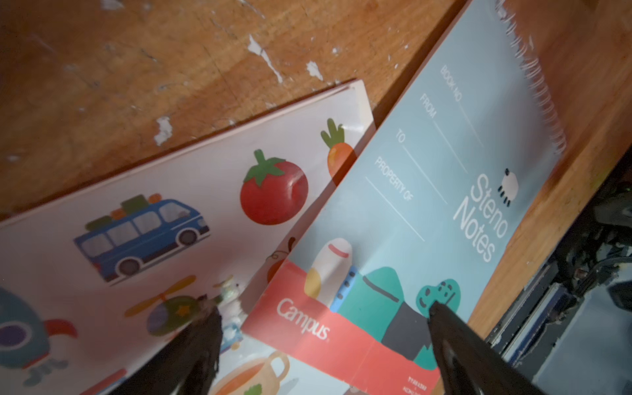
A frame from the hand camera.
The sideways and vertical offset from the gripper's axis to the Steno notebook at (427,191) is 2.7 in right and 1.0 in up.
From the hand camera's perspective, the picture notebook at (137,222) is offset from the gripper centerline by 1.5 in up.
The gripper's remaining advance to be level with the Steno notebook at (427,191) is 2.4 in.
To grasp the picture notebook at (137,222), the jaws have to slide left.
